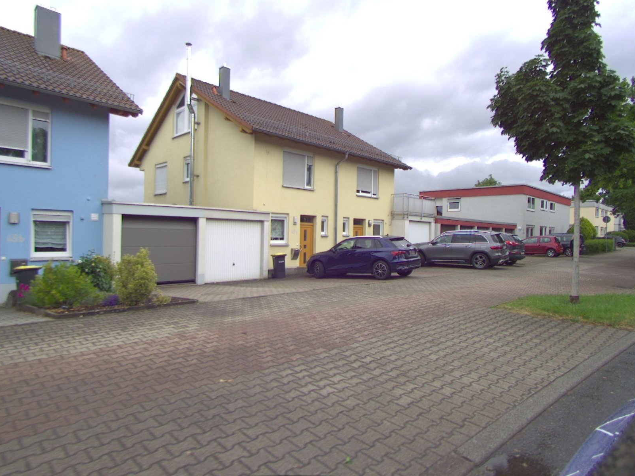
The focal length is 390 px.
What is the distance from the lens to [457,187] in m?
40.2

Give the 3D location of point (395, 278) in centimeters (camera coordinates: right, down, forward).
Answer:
(241, 121, 1246)

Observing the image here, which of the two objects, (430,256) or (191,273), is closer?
(191,273)

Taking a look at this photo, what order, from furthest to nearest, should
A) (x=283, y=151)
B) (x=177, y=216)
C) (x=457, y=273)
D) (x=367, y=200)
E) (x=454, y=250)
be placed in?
(x=367, y=200), (x=454, y=250), (x=283, y=151), (x=457, y=273), (x=177, y=216)

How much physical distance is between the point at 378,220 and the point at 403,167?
3.49 m

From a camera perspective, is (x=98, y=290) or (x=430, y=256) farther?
(x=430, y=256)

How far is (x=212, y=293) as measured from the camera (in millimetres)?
8739

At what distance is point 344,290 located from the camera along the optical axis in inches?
364

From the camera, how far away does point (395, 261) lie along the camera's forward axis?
496 inches

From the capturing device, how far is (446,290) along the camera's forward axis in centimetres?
971

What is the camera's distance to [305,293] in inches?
344

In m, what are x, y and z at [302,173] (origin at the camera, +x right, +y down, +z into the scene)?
(-0.68, -2.74, 17.45)

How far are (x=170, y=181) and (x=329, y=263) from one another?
10704mm

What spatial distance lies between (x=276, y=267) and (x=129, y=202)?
5.89m

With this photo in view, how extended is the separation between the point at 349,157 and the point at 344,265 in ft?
25.0

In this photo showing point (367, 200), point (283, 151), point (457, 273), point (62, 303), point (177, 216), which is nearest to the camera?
point (62, 303)

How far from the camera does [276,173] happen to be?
16.3 metres

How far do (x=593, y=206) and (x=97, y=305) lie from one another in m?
66.8

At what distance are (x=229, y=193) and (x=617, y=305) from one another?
13.3 meters

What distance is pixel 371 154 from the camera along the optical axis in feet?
64.9

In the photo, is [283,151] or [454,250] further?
[454,250]

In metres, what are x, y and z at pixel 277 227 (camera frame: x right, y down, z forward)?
(-1.73, -0.42, 16.73)

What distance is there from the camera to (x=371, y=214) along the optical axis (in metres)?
21.1
